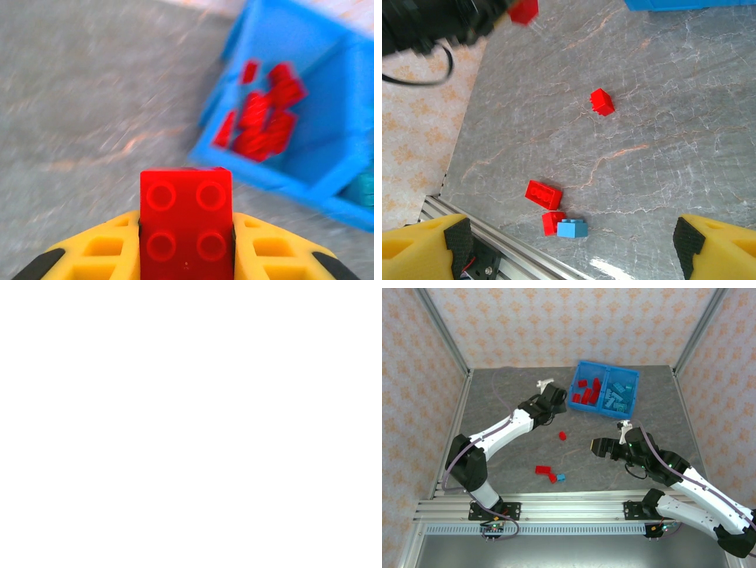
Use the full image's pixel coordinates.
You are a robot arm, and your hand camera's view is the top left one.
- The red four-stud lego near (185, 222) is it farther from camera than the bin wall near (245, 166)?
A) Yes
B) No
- B) No
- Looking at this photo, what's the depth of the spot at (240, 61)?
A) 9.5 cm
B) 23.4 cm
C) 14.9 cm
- B) 23.4 cm
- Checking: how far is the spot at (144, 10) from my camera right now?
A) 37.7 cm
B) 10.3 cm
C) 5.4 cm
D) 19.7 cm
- A) 37.7 cm
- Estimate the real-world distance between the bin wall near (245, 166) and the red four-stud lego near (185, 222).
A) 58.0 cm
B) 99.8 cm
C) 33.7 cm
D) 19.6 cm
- D) 19.6 cm
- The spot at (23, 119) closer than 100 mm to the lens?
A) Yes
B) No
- B) No
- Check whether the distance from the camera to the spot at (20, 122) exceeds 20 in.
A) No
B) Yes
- A) No
